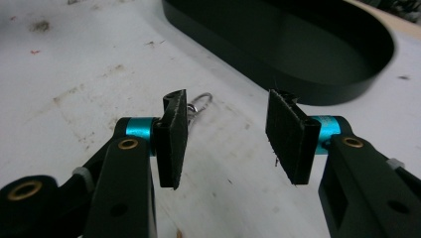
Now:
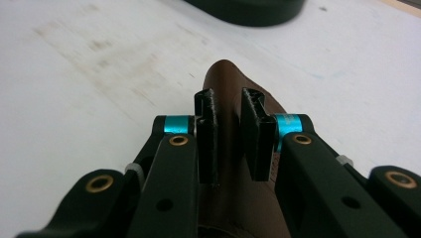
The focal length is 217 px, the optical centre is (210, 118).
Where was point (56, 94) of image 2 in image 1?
hidden
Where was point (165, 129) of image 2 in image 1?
on the gripper
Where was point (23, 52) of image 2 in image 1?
[33, 127]
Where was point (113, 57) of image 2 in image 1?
hidden
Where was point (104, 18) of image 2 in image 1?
[129, 82]
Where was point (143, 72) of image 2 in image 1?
hidden
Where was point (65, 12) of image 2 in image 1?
[87, 72]
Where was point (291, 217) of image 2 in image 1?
on the gripper
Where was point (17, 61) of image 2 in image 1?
[24, 141]
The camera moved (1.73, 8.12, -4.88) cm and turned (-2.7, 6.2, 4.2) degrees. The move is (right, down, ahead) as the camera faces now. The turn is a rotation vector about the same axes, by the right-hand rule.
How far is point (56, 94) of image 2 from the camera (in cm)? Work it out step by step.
Same point in image 1: hidden, so can't triangulate
Depth by eye: about 19.5 cm
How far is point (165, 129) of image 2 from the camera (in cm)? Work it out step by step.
Same point in image 1: it moves with the camera, so can't triangulate
Depth by eye: about 8.8 cm
